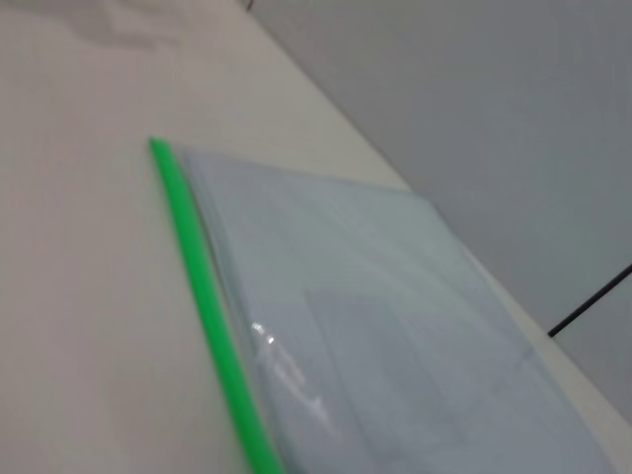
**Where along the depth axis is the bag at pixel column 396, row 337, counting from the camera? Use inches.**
13.2

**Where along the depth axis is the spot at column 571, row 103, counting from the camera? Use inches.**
15.6

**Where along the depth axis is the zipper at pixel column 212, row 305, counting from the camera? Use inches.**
11.0

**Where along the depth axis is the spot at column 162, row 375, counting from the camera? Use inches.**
9.6

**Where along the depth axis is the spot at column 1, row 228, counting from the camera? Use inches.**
9.9

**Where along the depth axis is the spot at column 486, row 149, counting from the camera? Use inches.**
17.4

